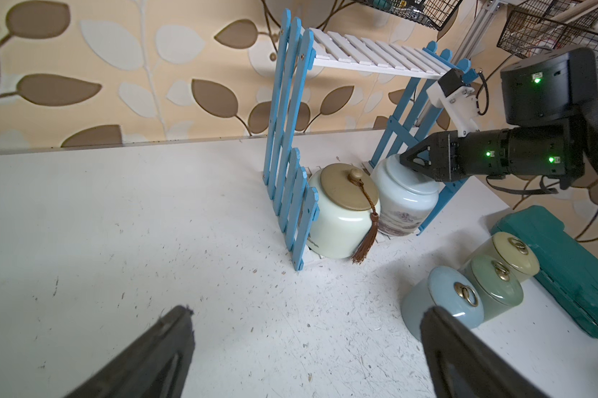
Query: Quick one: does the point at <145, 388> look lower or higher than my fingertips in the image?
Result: lower
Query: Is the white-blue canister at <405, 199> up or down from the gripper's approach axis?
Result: down
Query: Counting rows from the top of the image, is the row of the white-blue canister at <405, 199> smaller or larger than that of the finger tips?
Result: smaller
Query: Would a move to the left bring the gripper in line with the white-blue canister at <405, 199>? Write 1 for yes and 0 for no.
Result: 0
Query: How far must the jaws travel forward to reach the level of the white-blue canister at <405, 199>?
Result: ~0.281 m
